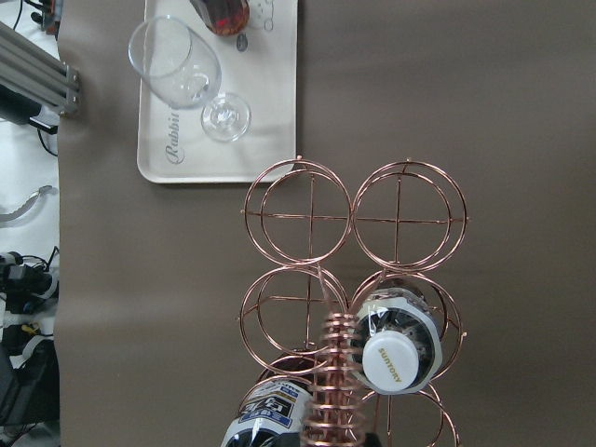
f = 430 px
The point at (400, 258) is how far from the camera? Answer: 54.6 cm
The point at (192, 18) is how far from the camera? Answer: 61.9 cm
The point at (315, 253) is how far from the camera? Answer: 56.3 cm
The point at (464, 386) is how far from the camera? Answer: 52.1 cm
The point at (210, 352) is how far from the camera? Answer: 57.1 cm
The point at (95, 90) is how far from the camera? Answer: 62.9 cm
